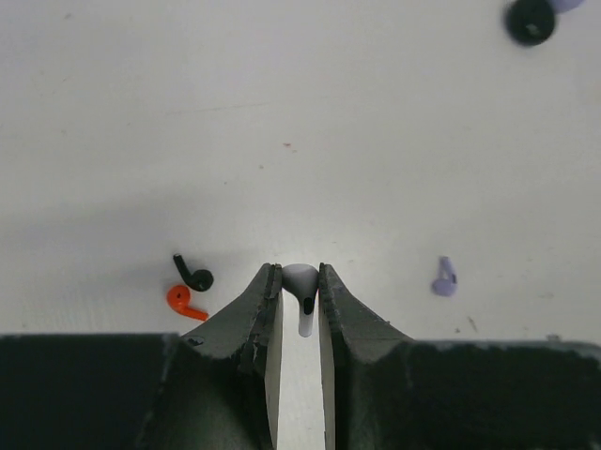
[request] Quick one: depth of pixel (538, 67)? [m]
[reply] Approximately 0.361 metres
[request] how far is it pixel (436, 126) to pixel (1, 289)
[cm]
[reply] Approximately 34.4 centimetres
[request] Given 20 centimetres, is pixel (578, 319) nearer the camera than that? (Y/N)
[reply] N
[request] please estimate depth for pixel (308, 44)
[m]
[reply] Approximately 0.298 metres
